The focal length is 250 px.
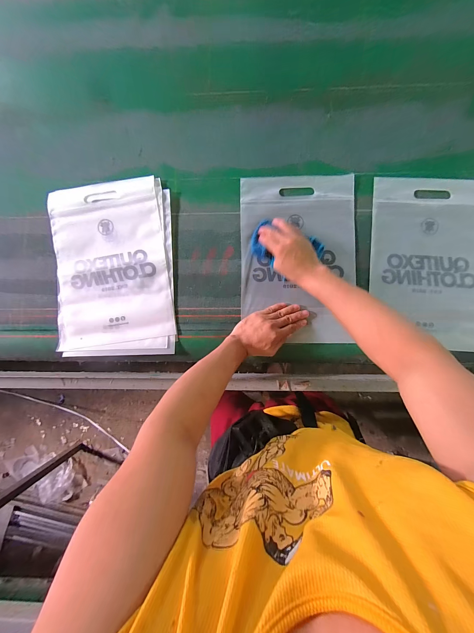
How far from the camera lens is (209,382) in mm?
391

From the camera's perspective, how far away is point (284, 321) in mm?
525

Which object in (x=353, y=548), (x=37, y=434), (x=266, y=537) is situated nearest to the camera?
(x=353, y=548)

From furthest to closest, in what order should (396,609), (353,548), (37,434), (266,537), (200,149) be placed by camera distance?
(37,434) → (200,149) → (266,537) → (353,548) → (396,609)

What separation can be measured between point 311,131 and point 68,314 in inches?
27.09

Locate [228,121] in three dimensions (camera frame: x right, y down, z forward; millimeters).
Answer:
(-19, -454, 574)

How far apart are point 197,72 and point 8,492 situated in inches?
62.62

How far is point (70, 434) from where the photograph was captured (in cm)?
138.7

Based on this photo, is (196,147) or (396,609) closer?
(396,609)

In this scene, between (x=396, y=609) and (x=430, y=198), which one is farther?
(x=430, y=198)

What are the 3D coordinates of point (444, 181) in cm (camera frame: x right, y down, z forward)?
(44.3, -28.7, 52.8)

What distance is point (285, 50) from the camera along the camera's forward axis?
0.580 metres

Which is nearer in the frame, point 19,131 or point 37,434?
point 19,131

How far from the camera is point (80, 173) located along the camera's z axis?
1.900 ft

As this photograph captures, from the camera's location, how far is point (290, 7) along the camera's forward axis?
1.883 feet

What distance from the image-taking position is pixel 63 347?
21.69 inches

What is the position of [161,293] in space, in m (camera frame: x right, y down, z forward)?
(-0.170, -0.051, 0.556)

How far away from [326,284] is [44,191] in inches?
26.22

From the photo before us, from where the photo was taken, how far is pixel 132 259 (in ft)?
1.849

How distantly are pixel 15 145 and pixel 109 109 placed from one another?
24.1cm

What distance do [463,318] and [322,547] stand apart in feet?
1.854

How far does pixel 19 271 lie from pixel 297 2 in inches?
35.30

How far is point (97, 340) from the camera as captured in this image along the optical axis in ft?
1.827
